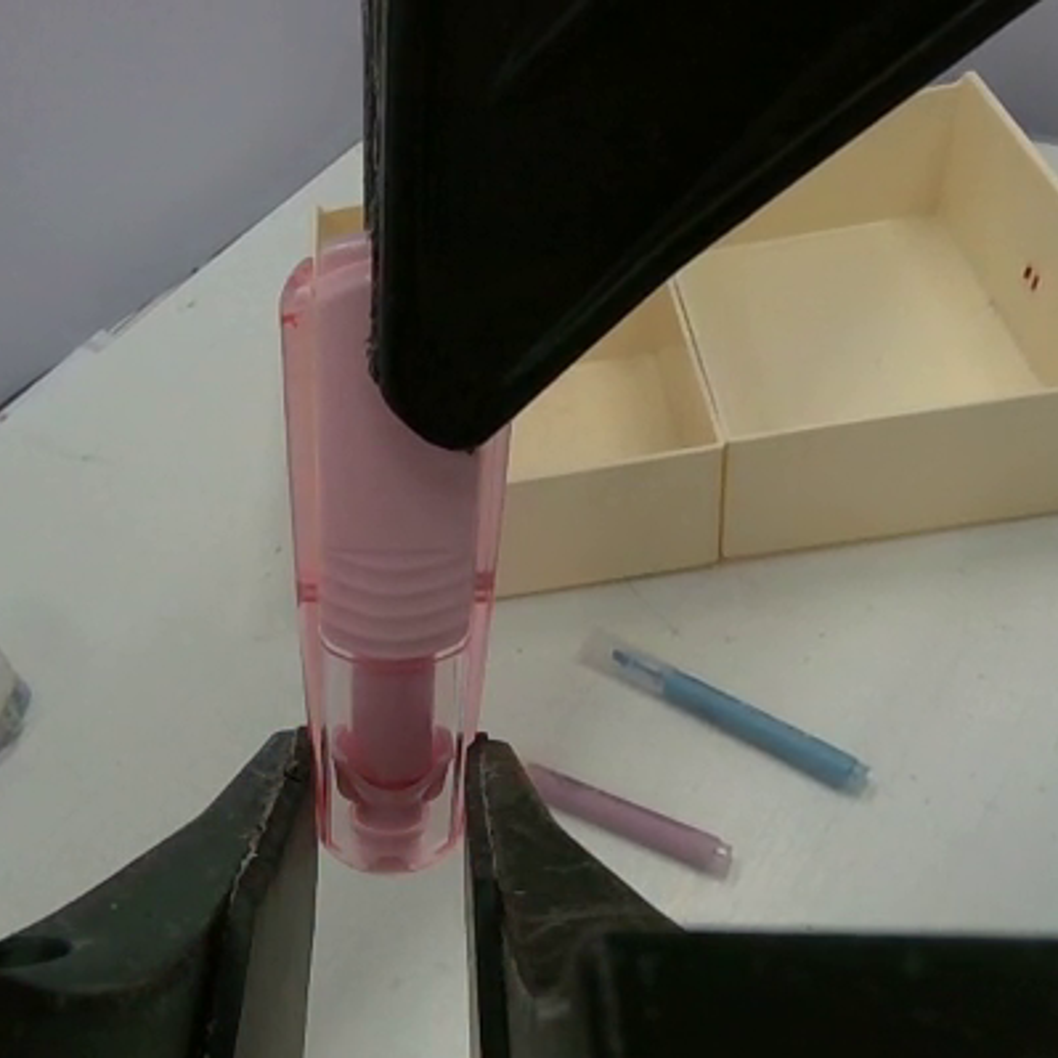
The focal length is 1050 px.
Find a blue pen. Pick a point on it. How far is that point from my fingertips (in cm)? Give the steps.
Where the fingertips would meet: at (395, 763), depth ≈ 14.9 cm
Blue pen: at (608, 656), depth ≈ 43.0 cm
Ahead = object depth − fingertip depth = 43.0 − 14.9 = 28.1 cm
Right of the fingertips ≈ 7.7 cm
Down from the fingertips ≈ -1.3 cm
Straight-line distance = √(ahead² + right² + down²) = √(28.1² + 7.7² + (-1.3)²) = 29.2 cm
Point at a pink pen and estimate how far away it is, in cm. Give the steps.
Position in the image: (396, 515)
Edge pixels: (294, 559), (496, 547)
Span in the image = √((496 − 294)² + (559 − 547)²) = 202 px
True span ≈ 2.6 cm
Depth = focal length × true span ÷ span in the image = 1050 × 2.6 ÷ 202 = 13.5 cm
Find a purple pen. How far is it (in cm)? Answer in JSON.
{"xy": [693, 847], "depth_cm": 36.9}
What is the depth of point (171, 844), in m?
0.102
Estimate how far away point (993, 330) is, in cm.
49.6
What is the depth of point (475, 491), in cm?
12.6
